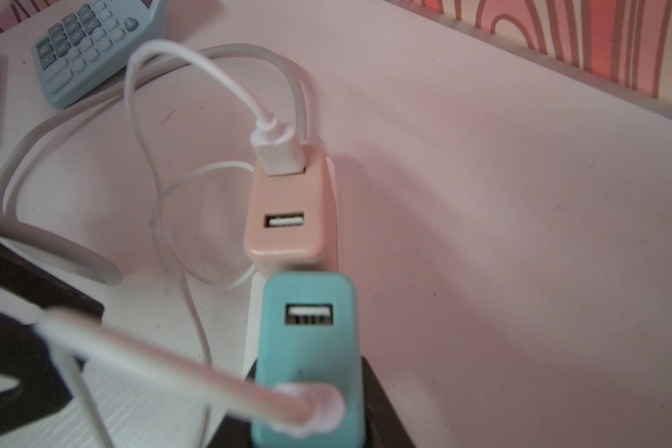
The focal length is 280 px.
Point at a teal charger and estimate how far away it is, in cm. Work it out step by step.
Location: (308, 352)
Edges: (256, 367), (361, 367)
Size in pixels = 361 - 256 = 105 px
Real size ≈ 2.7 cm
Distance = focal length · real size / size in pixels = 280 · 2.7 / 105 = 7.2 cm
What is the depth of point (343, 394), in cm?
6.7
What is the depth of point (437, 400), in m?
0.118
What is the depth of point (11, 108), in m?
0.267
